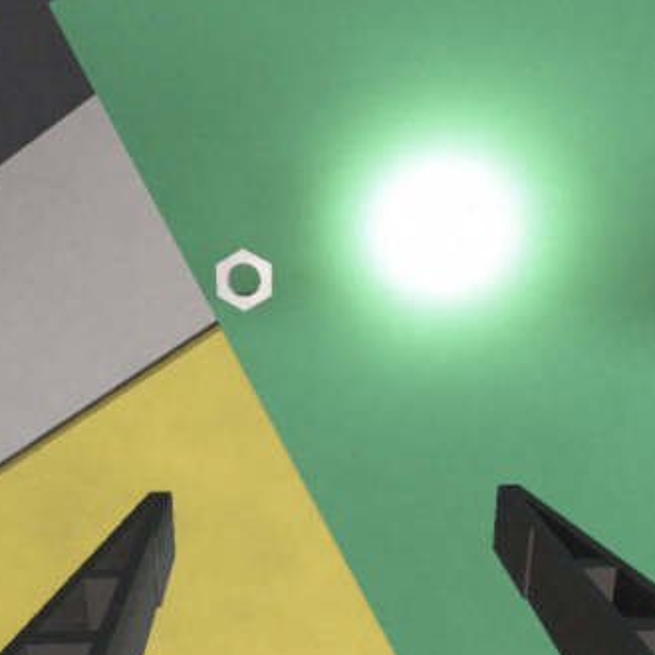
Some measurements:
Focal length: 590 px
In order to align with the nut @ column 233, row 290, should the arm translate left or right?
left
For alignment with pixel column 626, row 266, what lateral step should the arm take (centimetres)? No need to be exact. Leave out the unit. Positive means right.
12
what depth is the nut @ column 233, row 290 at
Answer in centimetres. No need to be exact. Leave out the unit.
21
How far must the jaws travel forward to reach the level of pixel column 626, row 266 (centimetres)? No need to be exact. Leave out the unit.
11
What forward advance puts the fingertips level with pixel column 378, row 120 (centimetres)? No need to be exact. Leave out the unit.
12
